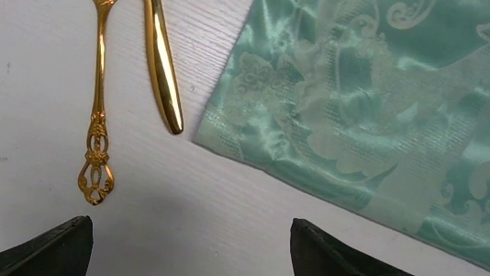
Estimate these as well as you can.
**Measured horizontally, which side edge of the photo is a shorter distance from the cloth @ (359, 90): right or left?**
right

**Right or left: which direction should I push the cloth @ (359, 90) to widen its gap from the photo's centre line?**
right

